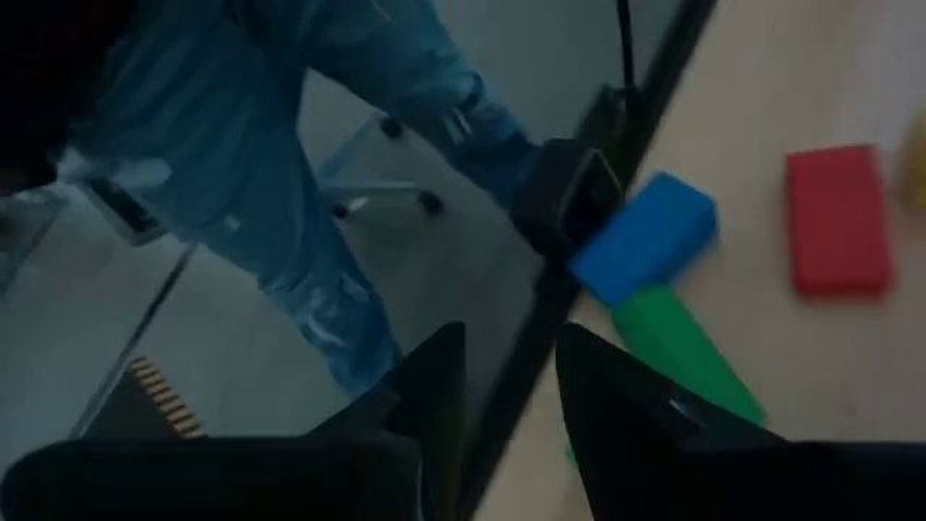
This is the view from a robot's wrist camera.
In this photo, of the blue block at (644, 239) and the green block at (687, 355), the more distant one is the blue block.
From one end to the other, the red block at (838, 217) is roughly sixty-three millimetres.
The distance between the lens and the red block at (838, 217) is one hundred eighty-three millimetres.
